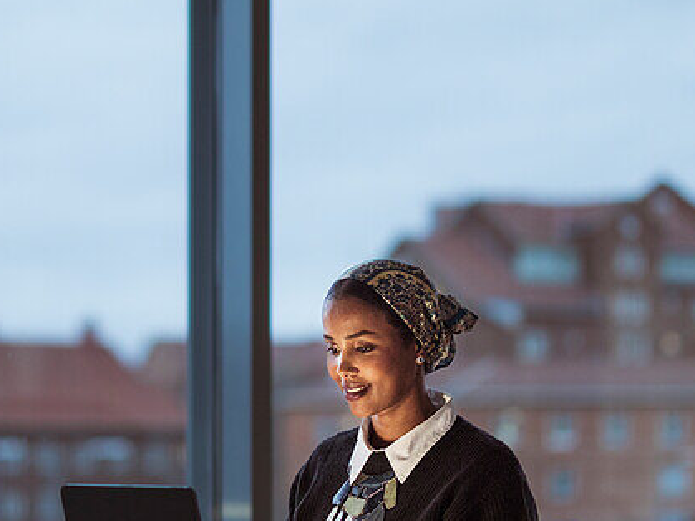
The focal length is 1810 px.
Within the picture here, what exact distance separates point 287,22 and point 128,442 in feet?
4.02

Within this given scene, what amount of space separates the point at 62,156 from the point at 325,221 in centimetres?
75

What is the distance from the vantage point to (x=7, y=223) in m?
4.57

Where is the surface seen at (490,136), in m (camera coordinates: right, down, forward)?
(0.40, -0.35, 5.25)

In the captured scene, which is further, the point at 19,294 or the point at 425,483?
the point at 19,294

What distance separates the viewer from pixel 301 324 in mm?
4841

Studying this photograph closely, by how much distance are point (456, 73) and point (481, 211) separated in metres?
0.40

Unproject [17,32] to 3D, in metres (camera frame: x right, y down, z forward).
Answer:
(-0.85, -0.59, 4.63)

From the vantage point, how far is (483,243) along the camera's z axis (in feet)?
17.2

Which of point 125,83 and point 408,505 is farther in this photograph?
point 125,83

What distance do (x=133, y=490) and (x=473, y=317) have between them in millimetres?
821

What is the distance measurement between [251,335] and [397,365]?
68.4 inches

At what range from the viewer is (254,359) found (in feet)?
14.9

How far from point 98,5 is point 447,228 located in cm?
118

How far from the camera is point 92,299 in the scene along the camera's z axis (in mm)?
4650

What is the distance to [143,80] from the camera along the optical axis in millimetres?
4753

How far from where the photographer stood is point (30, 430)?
15.1 ft

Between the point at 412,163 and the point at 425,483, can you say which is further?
the point at 412,163

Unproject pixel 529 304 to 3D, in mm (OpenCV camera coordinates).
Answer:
(530, 129, 5360)

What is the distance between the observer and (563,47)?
5.37 meters

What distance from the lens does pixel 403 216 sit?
509 centimetres
